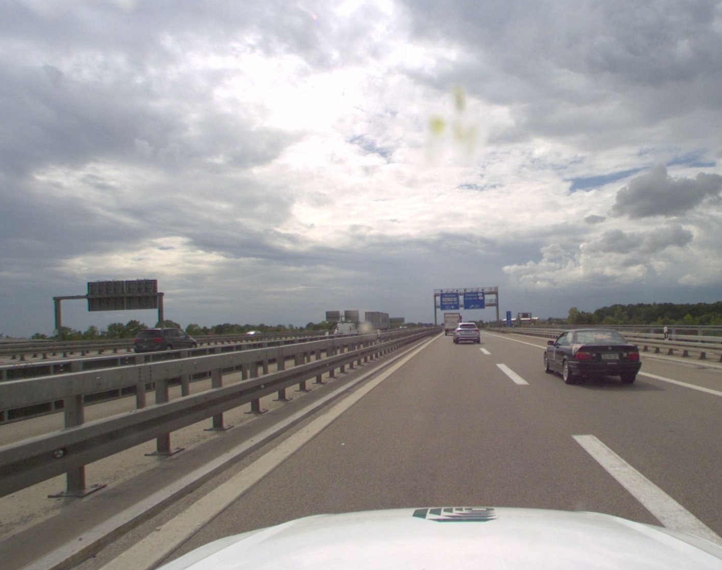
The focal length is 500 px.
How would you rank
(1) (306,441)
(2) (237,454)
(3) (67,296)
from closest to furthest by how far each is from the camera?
(2) (237,454) → (1) (306,441) → (3) (67,296)

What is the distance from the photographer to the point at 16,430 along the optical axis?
893 centimetres

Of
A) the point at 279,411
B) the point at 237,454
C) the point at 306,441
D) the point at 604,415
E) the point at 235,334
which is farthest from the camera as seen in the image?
the point at 235,334

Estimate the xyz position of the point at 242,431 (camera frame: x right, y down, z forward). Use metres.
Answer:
(-1.55, 1.97, 7.00)

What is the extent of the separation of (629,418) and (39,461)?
7.02 m

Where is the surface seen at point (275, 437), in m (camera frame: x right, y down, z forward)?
(-1.09, 2.03, 6.85)

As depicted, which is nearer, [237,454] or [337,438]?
[237,454]

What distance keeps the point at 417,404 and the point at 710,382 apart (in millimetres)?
7212

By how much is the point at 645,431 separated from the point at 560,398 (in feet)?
10.3

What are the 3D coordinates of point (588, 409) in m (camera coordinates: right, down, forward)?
(3.86, 2.07, 7.81)

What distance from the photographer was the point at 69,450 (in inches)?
164

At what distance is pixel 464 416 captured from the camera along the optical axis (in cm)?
772

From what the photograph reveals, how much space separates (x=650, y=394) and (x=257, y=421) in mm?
7396

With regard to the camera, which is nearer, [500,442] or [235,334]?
[500,442]

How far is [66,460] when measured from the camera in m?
4.12

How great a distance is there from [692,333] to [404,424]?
17.0 m

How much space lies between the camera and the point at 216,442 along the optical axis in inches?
252

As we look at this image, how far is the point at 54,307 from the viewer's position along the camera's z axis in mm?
77649

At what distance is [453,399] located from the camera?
372 inches

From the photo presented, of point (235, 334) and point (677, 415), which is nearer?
point (677, 415)

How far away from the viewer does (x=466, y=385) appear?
11.5m

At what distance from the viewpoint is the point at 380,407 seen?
9020mm

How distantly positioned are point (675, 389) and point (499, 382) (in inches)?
156
